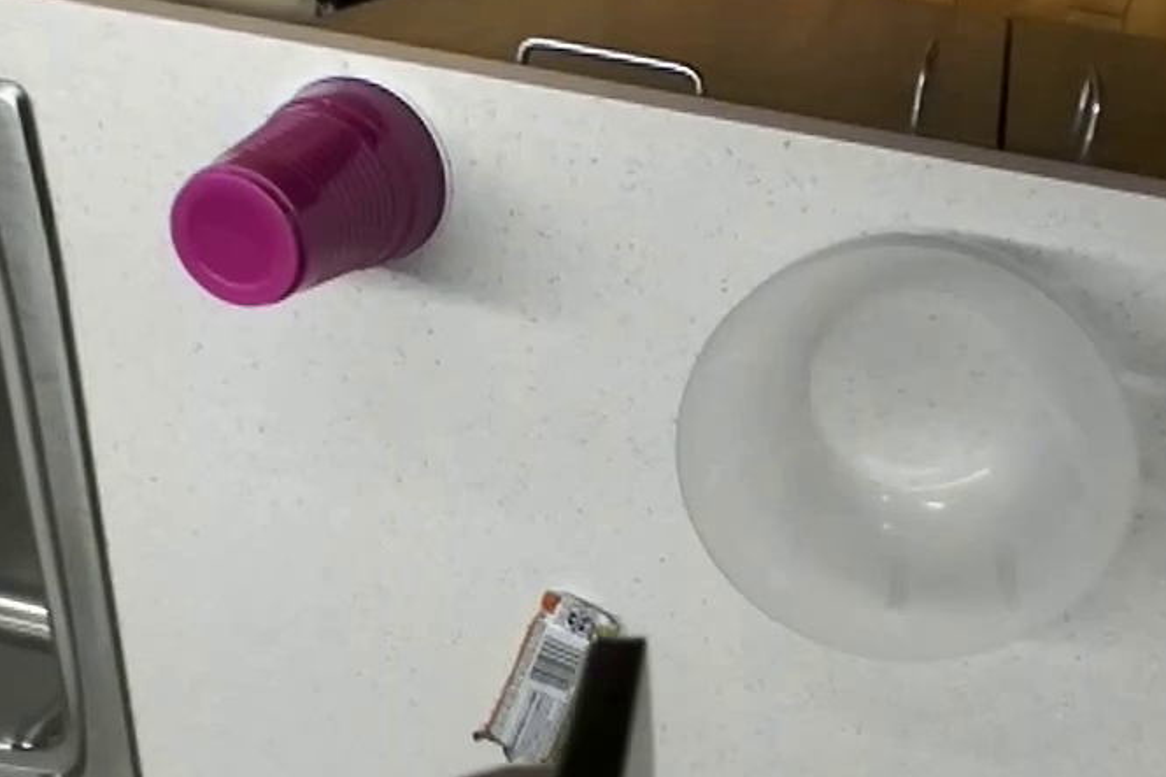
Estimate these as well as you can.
### how wide would u say the translucent bowl is
Use mm.
194 mm.

### depth of the translucent bowl
Use mm.
646 mm.

